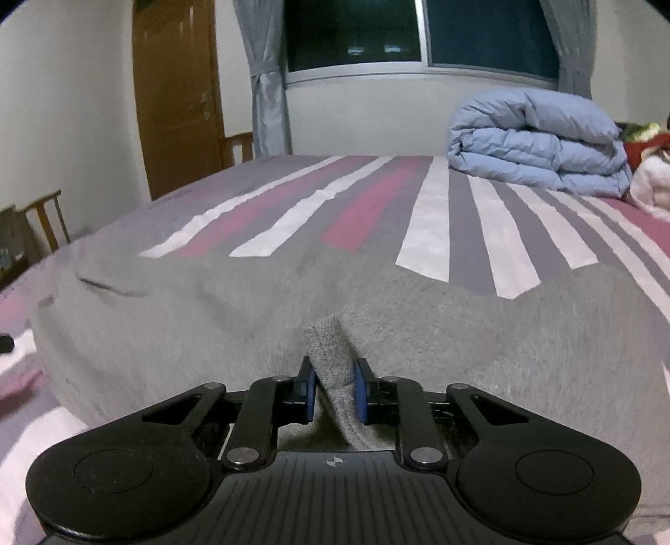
distance camera the folded duvet at pixel <535, 138> 62.0 centimetres
Could you work out the distance between the pants at pixel <167, 335> and the folded duvet at pixel <535, 138>? 87.8 centimetres
Looking at this photo, is the pants at pixel <167, 335> or the spot at pixel <87, 204> farther from where the picture was taken? the spot at pixel <87, 204>
distance from camera to the spot at pixel <277, 161>? 112.5 centimetres
